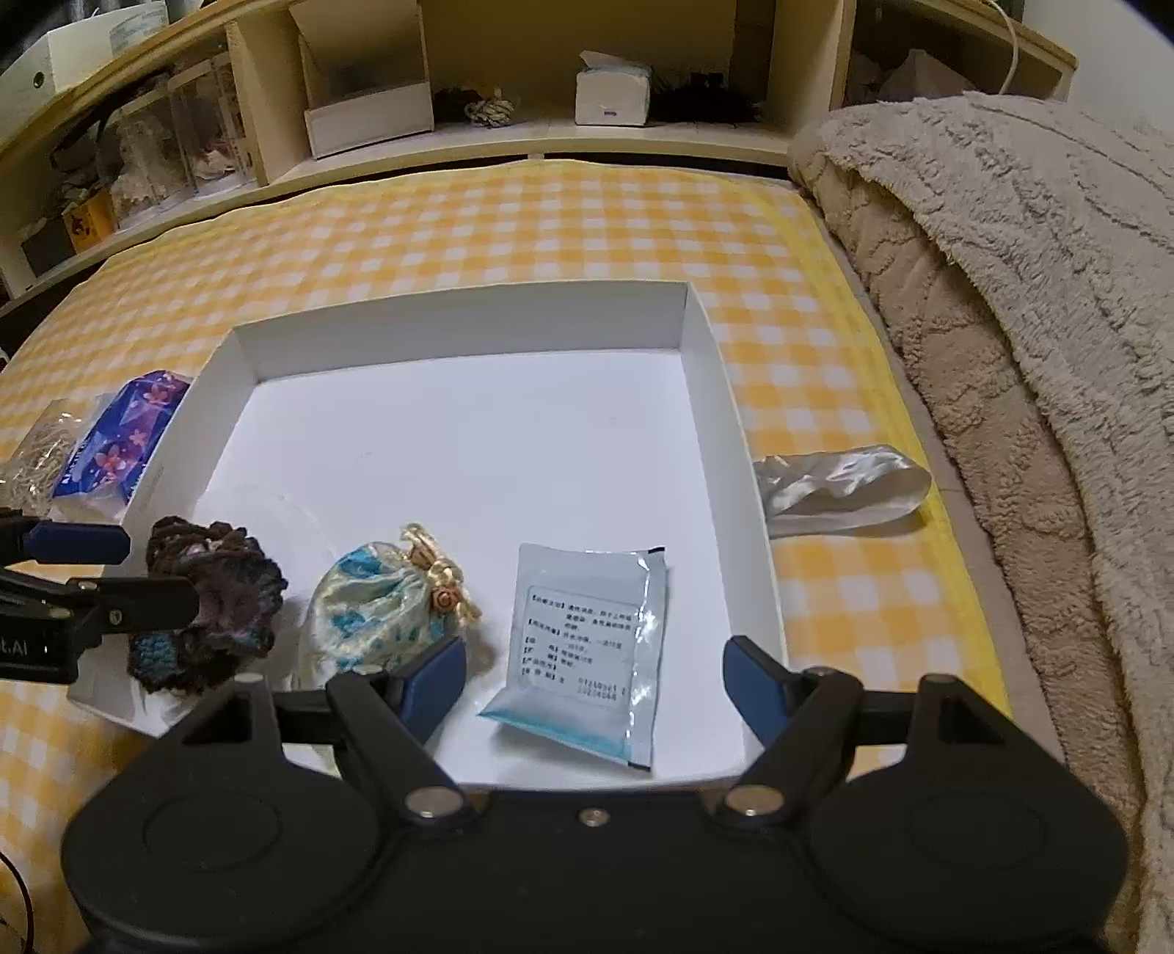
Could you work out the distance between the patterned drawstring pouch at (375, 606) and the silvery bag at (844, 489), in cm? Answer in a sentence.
The actual distance between the patterned drawstring pouch and the silvery bag is close to 23.0 cm.
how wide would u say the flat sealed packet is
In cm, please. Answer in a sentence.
The flat sealed packet is roughly 6.3 cm across.
